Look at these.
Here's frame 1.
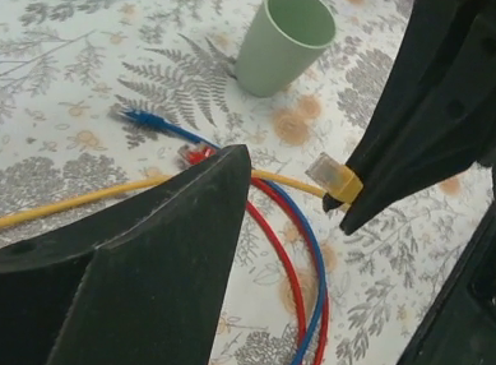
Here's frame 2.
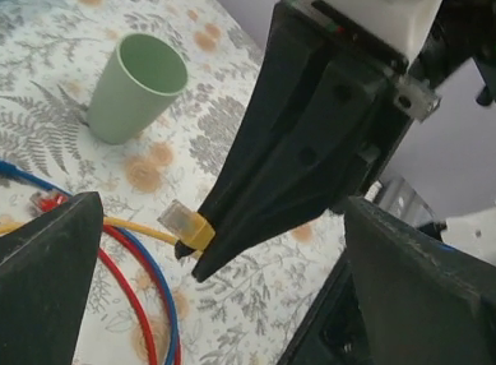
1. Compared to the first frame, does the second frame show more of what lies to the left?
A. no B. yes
A. no
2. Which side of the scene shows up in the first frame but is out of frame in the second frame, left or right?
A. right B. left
B. left
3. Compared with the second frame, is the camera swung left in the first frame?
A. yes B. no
A. yes
